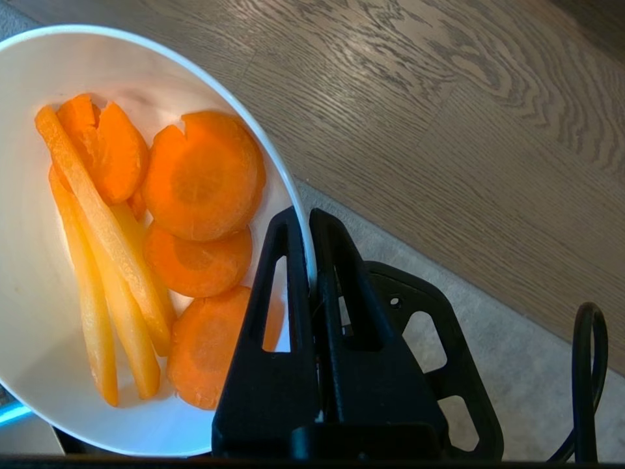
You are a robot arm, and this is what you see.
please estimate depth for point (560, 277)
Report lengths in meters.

about 0.747 m

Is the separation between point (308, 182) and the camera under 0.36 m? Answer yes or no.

no

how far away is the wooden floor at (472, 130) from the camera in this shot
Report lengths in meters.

about 0.688 m

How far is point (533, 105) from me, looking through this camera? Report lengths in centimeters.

about 68.2 cm

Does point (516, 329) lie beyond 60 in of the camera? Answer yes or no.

no

